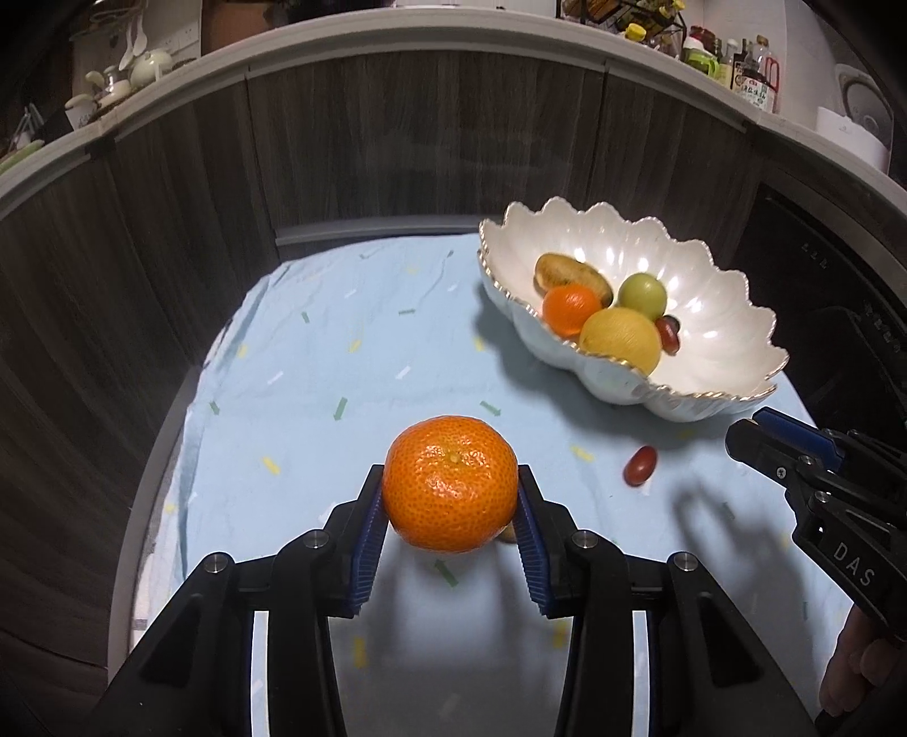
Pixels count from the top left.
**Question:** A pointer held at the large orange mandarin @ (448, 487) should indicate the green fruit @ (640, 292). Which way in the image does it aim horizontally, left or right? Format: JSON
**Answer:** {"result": "right"}

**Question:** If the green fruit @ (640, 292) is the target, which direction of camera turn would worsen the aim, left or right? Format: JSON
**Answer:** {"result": "left"}

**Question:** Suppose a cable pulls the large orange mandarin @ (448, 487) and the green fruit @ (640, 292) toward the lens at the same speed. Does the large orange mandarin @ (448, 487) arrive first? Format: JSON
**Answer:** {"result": "yes"}

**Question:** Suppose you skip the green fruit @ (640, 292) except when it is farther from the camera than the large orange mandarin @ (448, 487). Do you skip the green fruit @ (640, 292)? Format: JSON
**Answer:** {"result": "no"}

